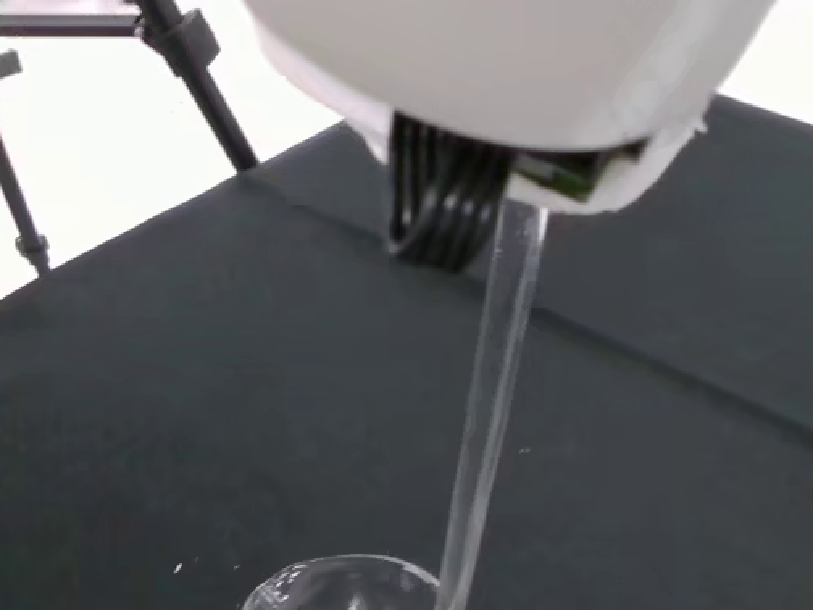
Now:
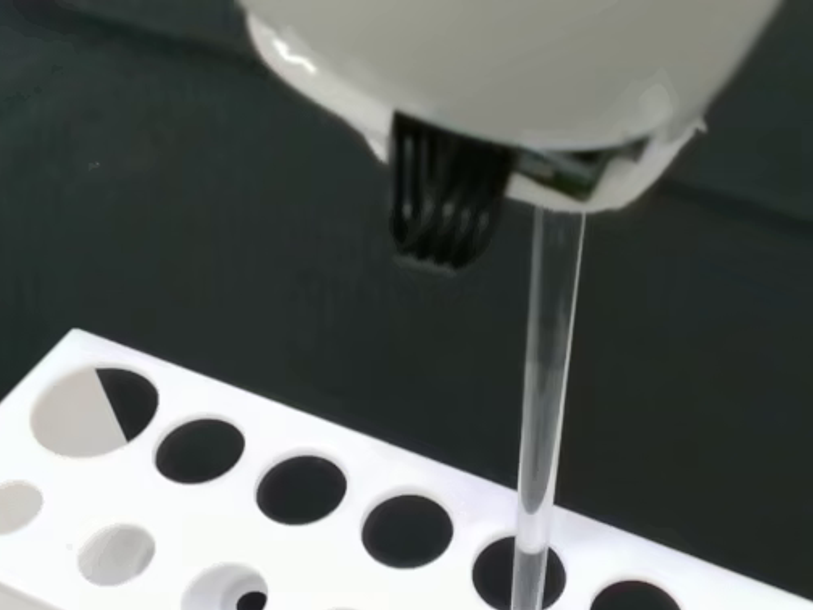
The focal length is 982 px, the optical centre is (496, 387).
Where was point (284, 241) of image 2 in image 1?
[705, 554]
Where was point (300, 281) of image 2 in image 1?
[725, 601]
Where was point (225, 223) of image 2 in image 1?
[648, 526]
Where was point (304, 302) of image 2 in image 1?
out of view
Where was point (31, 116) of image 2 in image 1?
[467, 388]
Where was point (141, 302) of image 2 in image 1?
[581, 600]
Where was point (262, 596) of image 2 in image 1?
out of view
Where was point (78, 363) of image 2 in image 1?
out of view
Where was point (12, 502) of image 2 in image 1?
out of view
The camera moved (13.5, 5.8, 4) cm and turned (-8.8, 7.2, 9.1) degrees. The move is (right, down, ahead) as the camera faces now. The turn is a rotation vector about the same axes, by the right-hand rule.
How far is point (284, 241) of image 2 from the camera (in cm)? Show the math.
Match in image 1: (705, 554)
Lens distortion: small
Corrected for the turn = (705, 554) rotated by (8.8, -7.2, -9.1) degrees = (588, 376)
Disparity in x = 588 - 284 = 304 px
Pixels from centre = 588 - 496 = 92 px
Depth = (focal length * move right - pixels from centre * move ahead) / disparity = (982 * 13.5 - 92 * 4) / 304 = (13257 - 368) / 304 = 12889 / 304 = 42.4 cm
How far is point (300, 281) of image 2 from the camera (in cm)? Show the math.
Match in image 1: (725, 601)
Lens distortion: small
Corrected for the turn = (725, 601) rotated by (8.8, -7.2, -9.1) degrees = (613, 417)
Disparity in x = 613 - 300 = 313 px
Pixels from centre = 613 - 496 = 117 px
Depth = (focal length * move right - pixels from centre * move ahead) / disparity = (982 * 13.5 - 117 * 4) / 313 = (13257 - 468) / 313 = 12789 / 313 = 40.9 cm
